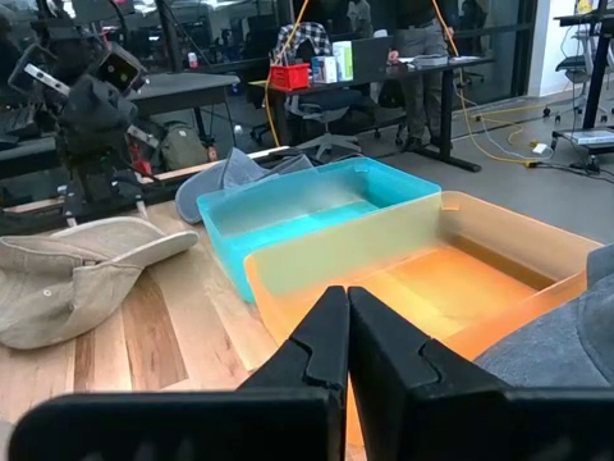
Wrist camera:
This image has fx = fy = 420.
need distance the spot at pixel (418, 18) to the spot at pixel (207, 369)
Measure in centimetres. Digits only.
322.1

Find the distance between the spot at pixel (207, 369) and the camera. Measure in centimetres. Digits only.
34.6

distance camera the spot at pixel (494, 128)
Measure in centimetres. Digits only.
407.7

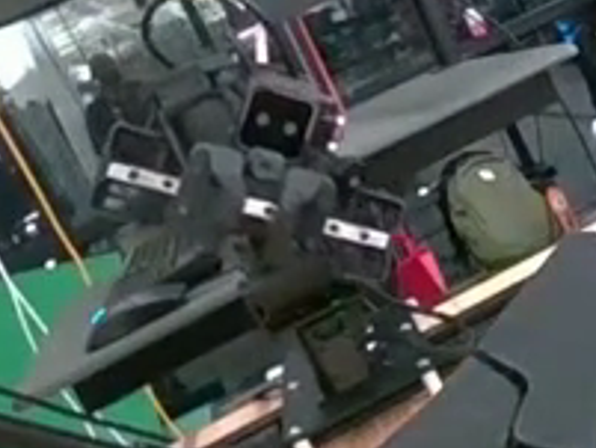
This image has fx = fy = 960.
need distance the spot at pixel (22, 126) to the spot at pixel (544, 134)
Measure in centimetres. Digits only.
205.6

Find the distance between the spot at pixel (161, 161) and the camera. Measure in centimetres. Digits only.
67.1

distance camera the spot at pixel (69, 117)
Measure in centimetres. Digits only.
409.8

